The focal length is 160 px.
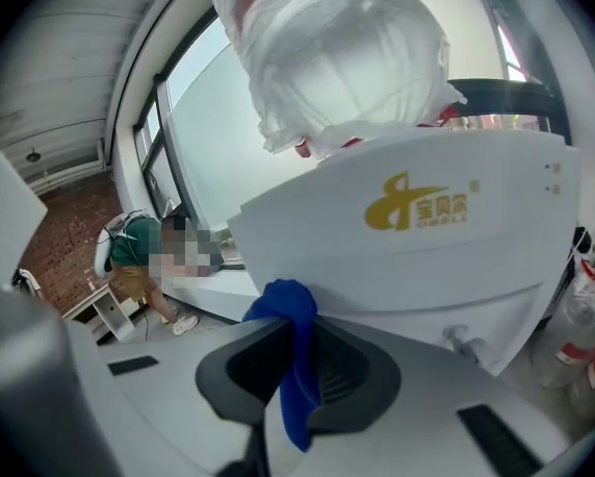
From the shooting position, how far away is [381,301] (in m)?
0.095

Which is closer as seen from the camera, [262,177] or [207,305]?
[262,177]

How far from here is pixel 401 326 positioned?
0.097m

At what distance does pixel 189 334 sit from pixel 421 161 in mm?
1911

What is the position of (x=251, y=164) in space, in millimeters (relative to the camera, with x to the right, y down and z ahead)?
(-298, -474, 935)

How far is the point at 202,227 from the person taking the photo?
1.359 meters

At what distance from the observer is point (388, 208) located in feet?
0.240

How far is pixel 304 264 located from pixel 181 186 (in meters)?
1.610

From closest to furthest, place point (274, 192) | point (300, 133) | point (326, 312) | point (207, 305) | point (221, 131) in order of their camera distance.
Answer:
1. point (274, 192)
2. point (326, 312)
3. point (300, 133)
4. point (221, 131)
5. point (207, 305)

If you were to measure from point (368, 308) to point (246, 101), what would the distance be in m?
1.167

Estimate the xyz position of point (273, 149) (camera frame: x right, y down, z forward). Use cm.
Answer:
(-3.3, -11.6, 18.9)

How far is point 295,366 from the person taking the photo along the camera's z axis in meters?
0.094

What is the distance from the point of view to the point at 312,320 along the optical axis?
94 millimetres

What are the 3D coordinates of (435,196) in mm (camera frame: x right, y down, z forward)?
(68, -21, 60)

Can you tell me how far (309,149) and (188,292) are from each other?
6.295 ft

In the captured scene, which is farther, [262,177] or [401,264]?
[262,177]

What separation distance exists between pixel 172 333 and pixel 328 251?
6.951ft

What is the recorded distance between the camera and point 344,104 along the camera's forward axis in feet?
0.370

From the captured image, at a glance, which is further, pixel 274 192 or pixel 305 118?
pixel 305 118

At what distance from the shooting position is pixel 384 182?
70mm

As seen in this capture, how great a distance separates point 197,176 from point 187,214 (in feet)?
1.167

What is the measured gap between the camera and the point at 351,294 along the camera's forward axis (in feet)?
0.339

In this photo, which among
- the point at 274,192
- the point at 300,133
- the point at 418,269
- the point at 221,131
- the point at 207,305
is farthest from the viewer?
the point at 207,305
